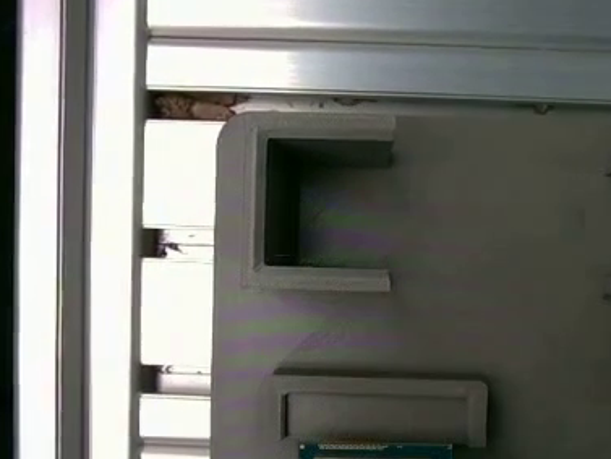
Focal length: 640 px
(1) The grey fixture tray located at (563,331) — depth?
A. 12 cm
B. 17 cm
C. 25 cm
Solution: B. 17 cm
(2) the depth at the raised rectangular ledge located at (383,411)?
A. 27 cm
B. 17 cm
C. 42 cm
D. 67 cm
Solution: B. 17 cm
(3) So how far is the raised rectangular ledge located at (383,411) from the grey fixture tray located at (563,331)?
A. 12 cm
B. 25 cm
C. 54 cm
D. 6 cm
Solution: D. 6 cm
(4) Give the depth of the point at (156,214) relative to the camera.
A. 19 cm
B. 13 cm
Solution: A. 19 cm
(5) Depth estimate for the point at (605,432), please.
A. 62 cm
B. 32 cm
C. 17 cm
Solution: C. 17 cm
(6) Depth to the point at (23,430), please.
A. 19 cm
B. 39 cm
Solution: A. 19 cm
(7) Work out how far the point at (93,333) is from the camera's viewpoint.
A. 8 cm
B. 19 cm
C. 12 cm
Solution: B. 19 cm
